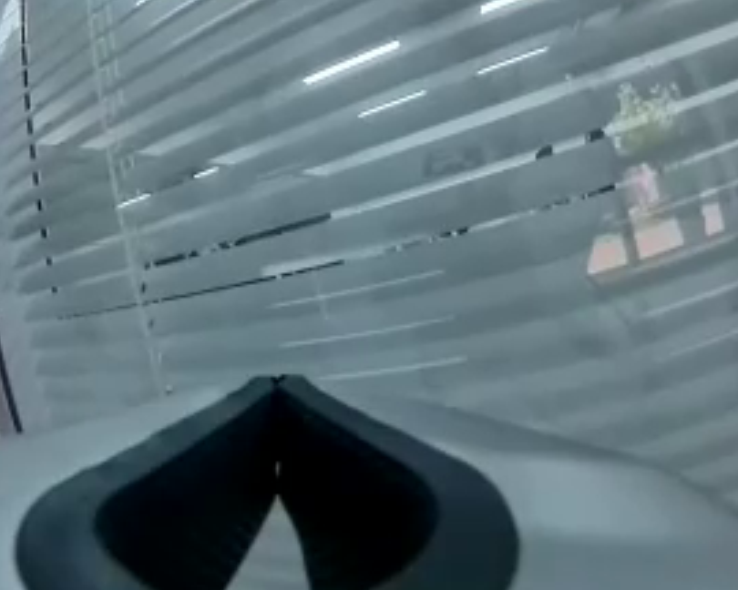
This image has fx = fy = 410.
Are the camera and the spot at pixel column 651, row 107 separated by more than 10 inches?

no

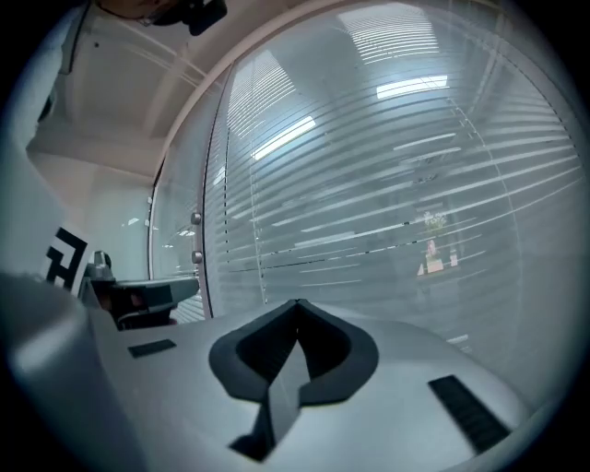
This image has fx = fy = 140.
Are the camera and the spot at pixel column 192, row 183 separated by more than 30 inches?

no

